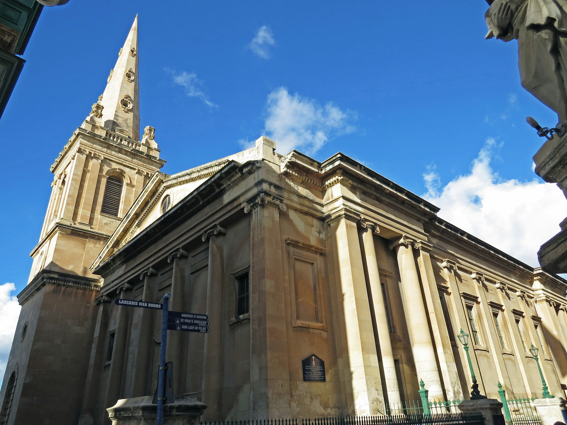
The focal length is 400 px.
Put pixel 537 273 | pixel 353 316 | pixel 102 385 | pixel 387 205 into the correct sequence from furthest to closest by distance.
1. pixel 537 273
2. pixel 102 385
3. pixel 387 205
4. pixel 353 316

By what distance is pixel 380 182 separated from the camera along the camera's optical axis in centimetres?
1991

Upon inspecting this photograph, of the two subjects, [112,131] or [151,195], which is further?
[112,131]

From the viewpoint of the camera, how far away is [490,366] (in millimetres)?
23781

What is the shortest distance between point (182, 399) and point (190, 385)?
32.4ft

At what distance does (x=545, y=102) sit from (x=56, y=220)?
3304 cm

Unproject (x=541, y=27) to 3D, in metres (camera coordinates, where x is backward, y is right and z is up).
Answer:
(-4.95, 3.20, 2.29)

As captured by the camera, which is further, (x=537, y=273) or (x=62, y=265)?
(x=537, y=273)

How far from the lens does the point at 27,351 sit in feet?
85.3

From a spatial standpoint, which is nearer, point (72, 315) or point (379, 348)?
point (379, 348)

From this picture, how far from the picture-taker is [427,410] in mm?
13539

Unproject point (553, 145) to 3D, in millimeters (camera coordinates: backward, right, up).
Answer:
(-4801, 3239, 805)

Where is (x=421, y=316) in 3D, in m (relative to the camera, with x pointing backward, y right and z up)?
(-18.62, 6.42, -4.82)

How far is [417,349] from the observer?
1789cm

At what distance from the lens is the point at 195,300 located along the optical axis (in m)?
18.8

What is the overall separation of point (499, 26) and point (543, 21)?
962 mm

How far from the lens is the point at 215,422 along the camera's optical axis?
8.06m

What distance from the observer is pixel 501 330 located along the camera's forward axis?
1099 inches

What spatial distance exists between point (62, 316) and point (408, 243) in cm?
2321

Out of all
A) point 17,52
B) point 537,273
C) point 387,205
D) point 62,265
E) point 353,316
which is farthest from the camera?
point 537,273

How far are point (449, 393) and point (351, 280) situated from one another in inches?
275

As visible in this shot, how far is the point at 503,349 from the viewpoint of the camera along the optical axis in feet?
86.9

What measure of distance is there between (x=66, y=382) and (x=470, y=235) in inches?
1139
